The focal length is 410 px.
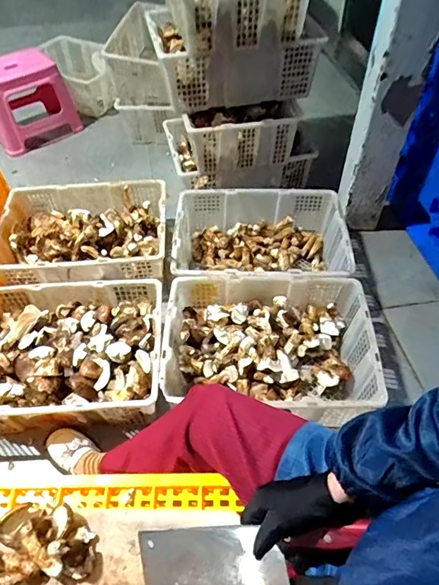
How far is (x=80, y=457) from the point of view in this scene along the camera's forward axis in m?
0.832

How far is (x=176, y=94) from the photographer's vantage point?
1.194 meters

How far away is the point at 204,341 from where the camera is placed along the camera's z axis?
101.3cm

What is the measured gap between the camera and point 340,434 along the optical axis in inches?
16.30

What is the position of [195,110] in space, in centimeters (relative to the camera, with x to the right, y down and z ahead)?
(-6.8, -51.3, 121.6)

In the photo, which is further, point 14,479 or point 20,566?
point 14,479

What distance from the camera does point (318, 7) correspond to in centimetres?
242.4

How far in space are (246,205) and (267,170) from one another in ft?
0.546

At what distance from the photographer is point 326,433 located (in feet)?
1.780

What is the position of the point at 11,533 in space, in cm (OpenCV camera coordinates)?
(-27.0, 31.5, 51.2)

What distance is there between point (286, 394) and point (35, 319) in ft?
2.113

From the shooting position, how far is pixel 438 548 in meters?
0.229

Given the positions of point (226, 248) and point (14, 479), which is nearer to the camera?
point (14, 479)

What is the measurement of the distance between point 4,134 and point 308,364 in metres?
1.388

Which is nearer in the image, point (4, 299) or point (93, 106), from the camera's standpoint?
point (4, 299)

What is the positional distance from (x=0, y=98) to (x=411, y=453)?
166.8cm

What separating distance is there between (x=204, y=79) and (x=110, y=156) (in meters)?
0.574

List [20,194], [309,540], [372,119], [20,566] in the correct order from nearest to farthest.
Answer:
1. [309,540]
2. [20,566]
3. [372,119]
4. [20,194]

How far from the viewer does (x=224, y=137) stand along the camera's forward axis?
1.210 m

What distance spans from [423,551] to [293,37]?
3.909 feet

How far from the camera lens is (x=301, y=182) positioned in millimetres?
1425

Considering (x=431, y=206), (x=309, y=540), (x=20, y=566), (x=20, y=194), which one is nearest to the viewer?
(x=309, y=540)

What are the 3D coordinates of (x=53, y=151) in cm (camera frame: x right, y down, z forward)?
(-65.6, -54.9, 167.8)
